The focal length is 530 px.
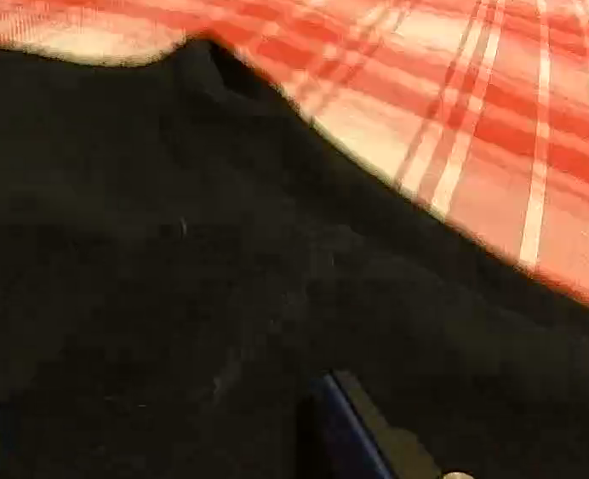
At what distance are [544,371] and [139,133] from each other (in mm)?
161

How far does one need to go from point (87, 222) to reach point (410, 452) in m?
0.119

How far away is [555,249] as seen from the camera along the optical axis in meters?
0.187

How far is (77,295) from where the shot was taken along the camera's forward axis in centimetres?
13.8

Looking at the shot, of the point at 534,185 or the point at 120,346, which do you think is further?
the point at 534,185

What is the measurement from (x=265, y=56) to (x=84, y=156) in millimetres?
133

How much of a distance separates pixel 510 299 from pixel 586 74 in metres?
0.236

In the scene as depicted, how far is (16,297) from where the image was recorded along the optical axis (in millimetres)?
136

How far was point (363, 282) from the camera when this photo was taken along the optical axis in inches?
5.83

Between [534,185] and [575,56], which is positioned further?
[575,56]

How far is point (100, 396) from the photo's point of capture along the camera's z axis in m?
0.119

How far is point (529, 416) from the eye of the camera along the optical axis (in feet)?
0.405

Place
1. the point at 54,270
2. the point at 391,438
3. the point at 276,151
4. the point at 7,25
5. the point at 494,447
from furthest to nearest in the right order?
the point at 7,25, the point at 276,151, the point at 54,270, the point at 494,447, the point at 391,438

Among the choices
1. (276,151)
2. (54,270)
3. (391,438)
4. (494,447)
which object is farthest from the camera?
(276,151)

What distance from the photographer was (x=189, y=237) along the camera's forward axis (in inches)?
6.11

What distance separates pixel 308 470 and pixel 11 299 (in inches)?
3.80

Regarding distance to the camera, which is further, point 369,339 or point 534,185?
point 534,185

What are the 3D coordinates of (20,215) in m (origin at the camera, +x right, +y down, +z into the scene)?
(-0.089, -0.008, 0.154)

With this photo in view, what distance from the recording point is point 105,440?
0.368 ft

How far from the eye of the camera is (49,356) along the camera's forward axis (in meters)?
0.125

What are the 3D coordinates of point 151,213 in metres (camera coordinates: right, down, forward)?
(-0.045, -0.008, 0.162)

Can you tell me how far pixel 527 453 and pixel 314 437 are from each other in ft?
0.188

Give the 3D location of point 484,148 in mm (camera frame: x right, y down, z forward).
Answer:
(91, -41, 231)
